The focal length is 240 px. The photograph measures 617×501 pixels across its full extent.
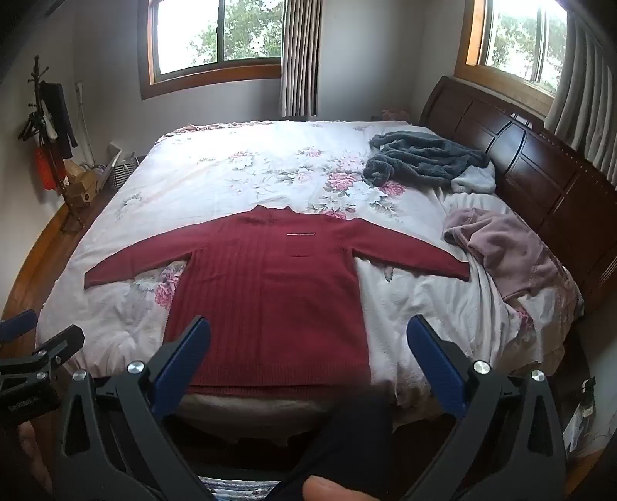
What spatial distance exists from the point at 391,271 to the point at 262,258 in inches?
14.02

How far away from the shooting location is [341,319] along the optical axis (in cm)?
52.7

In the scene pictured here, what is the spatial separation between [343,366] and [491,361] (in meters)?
0.403

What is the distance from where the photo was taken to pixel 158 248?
2.079 feet

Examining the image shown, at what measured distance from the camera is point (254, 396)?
400 millimetres

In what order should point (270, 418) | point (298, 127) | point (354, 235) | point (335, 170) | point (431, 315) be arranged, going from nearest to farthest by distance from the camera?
point (270, 418)
point (431, 315)
point (354, 235)
point (335, 170)
point (298, 127)

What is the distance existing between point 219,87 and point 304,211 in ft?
5.873

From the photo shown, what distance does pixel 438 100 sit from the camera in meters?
1.351

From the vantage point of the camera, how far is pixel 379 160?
0.957 metres

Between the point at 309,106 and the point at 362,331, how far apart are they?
192.7 centimetres

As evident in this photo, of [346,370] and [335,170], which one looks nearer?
[346,370]

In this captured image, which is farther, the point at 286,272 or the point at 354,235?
the point at 354,235

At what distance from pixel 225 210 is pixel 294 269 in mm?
391

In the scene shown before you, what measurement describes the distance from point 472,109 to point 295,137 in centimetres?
117.3

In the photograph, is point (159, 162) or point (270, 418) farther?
point (159, 162)

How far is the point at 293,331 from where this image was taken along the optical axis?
1.646 feet

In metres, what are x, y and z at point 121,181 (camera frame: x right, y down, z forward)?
(-1.903, -0.710, 1.775)

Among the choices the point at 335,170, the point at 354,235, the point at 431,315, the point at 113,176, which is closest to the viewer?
the point at 431,315

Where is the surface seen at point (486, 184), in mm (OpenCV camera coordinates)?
(804, -302, 819)

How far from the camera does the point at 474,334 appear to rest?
48.0cm

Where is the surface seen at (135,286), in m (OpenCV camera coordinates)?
(-0.494, 0.100, 0.539)

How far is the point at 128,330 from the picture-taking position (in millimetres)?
450

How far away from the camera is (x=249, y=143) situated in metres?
1.257
